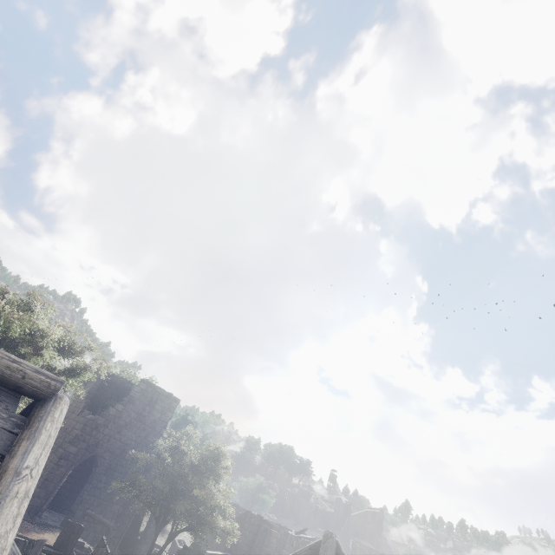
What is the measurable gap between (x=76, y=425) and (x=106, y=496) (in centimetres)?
542

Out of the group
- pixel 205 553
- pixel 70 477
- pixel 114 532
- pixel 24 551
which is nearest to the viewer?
pixel 24 551

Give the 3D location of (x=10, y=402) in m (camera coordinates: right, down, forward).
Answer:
(-4.15, 1.95, 4.32)

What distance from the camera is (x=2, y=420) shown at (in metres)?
3.96

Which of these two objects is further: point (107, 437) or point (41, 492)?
point (107, 437)

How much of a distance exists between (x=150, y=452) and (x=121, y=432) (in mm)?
3044

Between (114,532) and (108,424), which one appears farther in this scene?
(108,424)

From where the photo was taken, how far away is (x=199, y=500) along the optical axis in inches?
623

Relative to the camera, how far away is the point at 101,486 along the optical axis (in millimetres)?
19703

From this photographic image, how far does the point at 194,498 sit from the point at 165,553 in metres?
16.3

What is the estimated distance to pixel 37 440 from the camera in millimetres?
3854

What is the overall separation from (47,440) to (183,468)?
49.7 feet

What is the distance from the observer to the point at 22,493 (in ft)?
10.5

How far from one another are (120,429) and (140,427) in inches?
62.4

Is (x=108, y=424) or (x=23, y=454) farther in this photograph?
(x=108, y=424)

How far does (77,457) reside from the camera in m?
19.0

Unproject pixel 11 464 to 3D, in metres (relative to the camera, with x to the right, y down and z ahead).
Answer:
(-3.30, 2.32, 3.44)

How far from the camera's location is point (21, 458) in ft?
11.6

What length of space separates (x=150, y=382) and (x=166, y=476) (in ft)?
28.4

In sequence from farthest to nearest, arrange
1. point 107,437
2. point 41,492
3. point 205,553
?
point 107,437 → point 41,492 → point 205,553

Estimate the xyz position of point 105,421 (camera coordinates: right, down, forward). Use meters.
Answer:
(-12.78, 10.72, 20.61)

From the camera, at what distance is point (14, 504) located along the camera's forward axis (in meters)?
3.06

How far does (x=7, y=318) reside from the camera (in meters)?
9.12
